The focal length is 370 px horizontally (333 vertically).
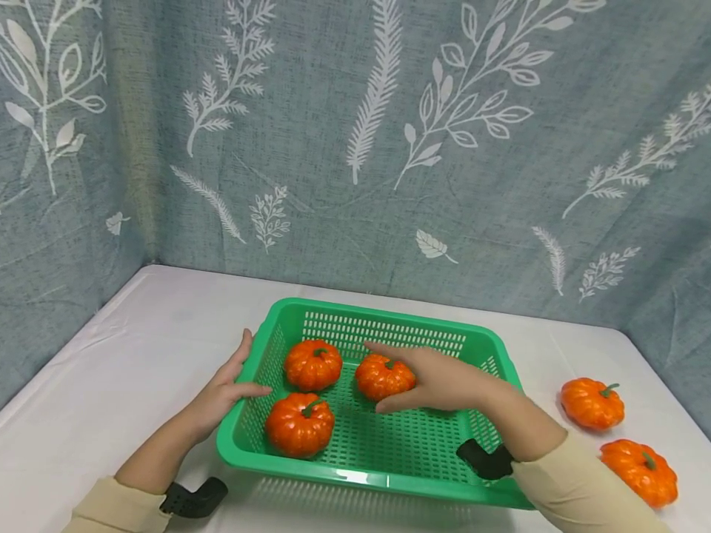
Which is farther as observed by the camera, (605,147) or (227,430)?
(605,147)

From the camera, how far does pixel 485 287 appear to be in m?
0.733

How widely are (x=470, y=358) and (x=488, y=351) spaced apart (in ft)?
0.121

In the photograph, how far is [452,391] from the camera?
0.355 m

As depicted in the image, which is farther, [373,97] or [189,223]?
[189,223]

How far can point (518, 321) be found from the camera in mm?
834

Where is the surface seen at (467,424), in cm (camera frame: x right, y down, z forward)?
(16.0, 25.1, 52.5)

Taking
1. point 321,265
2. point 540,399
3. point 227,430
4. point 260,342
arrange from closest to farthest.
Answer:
1. point 227,430
2. point 260,342
3. point 540,399
4. point 321,265

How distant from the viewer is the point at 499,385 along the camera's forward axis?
1.140 ft

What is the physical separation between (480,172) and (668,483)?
51.6 centimetres

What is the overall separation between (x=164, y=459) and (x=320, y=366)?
214 millimetres

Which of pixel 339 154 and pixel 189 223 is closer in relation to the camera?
pixel 339 154

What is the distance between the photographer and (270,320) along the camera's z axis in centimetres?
50.6

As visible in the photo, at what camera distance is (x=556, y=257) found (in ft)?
2.230

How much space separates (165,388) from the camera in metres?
0.520

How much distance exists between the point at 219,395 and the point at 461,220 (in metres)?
0.483

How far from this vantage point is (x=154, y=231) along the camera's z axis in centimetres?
68.8

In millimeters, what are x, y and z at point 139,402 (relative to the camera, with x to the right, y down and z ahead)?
(-294, 205, 494)

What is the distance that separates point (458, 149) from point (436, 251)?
20.7 centimetres

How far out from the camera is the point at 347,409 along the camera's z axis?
1.692 ft

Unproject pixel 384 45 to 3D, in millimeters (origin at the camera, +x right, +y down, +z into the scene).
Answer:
(37, -318, 473)

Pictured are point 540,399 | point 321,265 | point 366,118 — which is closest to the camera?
point 366,118

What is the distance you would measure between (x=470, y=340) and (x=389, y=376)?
14.3cm
